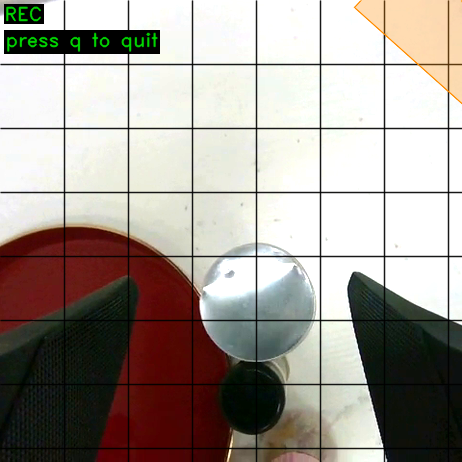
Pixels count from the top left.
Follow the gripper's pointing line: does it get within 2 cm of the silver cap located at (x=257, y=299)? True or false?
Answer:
False
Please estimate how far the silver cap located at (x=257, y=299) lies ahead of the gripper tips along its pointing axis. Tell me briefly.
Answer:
1.3 cm forward.
